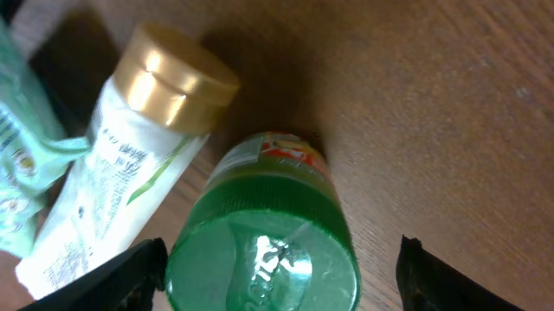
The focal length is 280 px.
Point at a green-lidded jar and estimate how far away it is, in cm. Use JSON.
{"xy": [262, 257], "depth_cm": 9.1}
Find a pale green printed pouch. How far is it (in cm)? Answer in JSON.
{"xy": [37, 154], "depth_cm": 12.1}
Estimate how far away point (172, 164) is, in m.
0.124
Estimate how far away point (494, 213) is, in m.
0.174
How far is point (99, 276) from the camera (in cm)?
6.6
